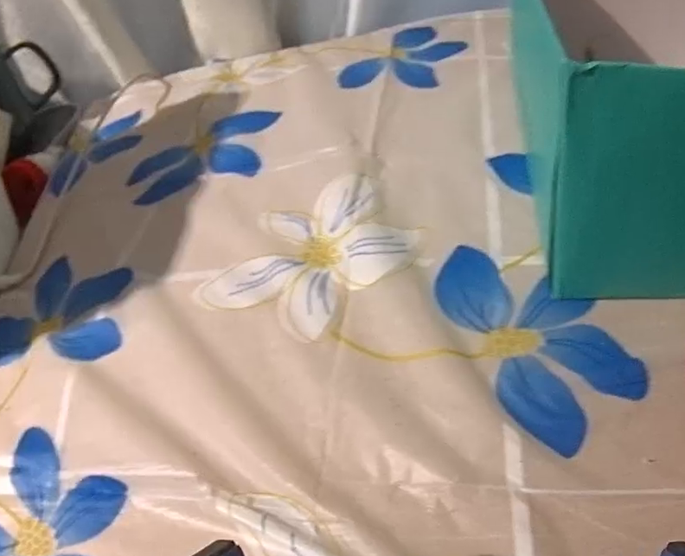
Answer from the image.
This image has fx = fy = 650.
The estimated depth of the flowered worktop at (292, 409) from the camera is 24.7 centimetres.
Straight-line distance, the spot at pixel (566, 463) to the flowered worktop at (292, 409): 10.5 centimetres.
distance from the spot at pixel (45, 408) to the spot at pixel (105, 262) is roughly 9.5 centimetres
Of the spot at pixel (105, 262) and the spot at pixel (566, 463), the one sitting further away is the spot at pixel (105, 262).
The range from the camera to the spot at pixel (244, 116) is 42.9 centimetres.
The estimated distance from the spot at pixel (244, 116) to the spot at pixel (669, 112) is 29.9 centimetres.
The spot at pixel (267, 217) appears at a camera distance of 33.9 centimetres.
